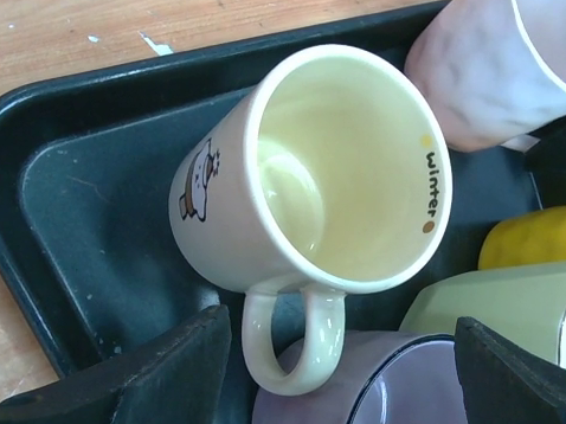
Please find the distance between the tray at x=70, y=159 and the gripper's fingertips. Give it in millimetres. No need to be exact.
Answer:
~131mm
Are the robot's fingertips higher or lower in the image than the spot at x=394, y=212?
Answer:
lower
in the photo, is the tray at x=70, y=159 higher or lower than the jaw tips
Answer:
higher
